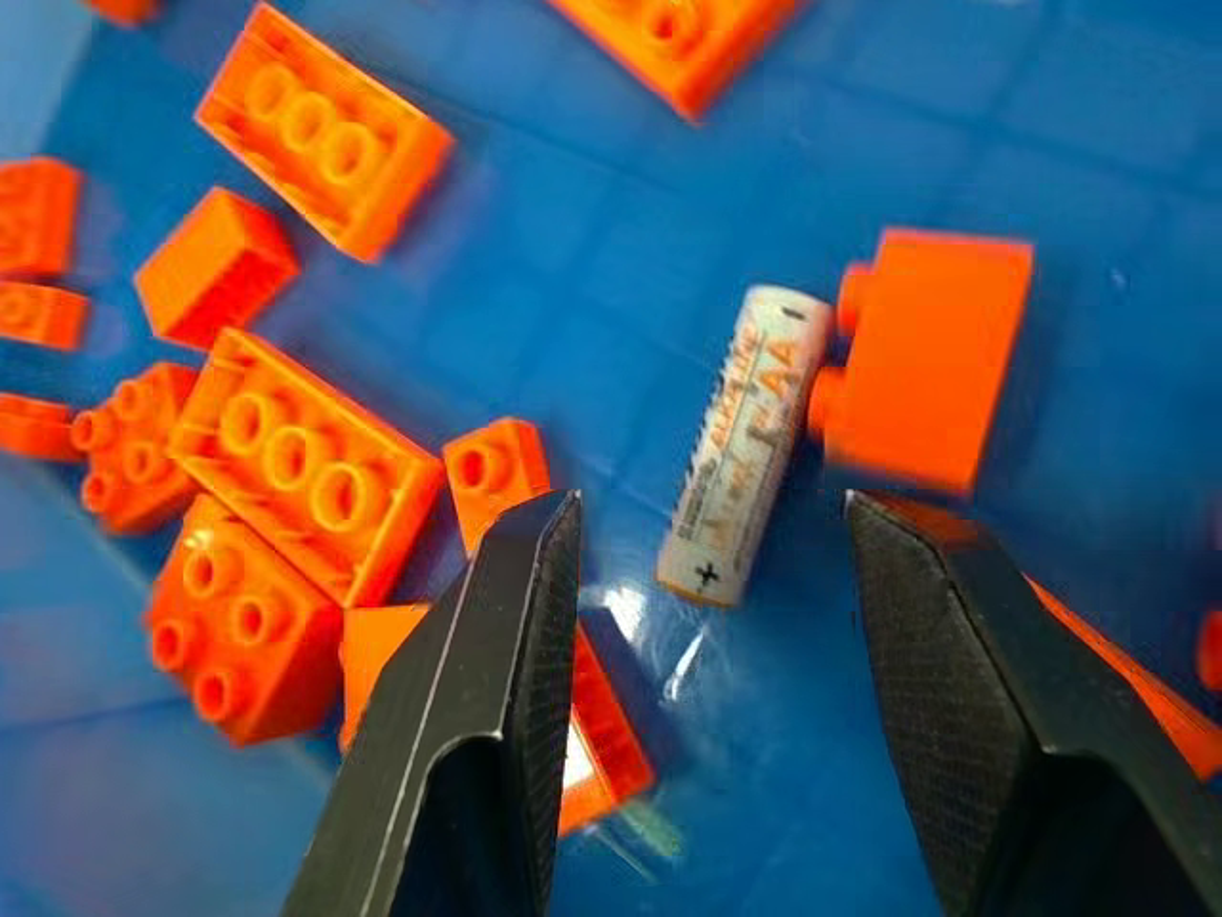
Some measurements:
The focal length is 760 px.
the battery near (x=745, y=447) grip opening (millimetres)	13
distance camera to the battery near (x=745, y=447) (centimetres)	10.8
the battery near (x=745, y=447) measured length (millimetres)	47
